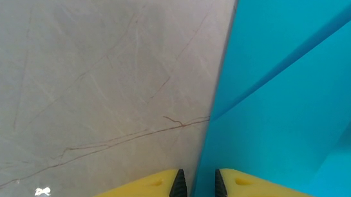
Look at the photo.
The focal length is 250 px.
**Question:** vertical offset of the paper at 296,104 from the tool axis in the end effector's frame?
**Answer:** 2 cm up

**Question:** How far should the hand move laterally to line up with the paper at 296,104?
**Answer:** 4 cm right

**Question:** I'd like the distance from the camera to the paper at 296,104.
**Answer:** 10 cm

